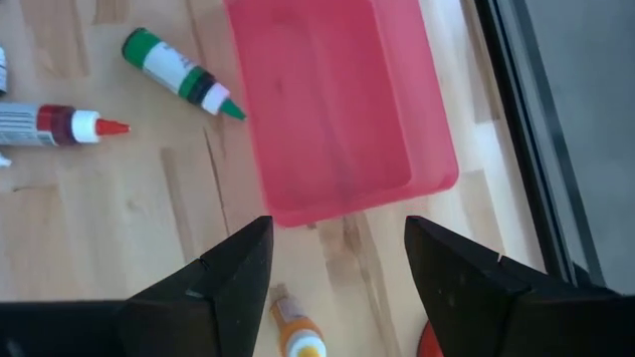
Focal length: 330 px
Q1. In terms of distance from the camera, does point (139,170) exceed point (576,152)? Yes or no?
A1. No.

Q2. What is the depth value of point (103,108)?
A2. 301 millimeters.

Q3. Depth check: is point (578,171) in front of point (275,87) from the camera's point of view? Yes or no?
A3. No.

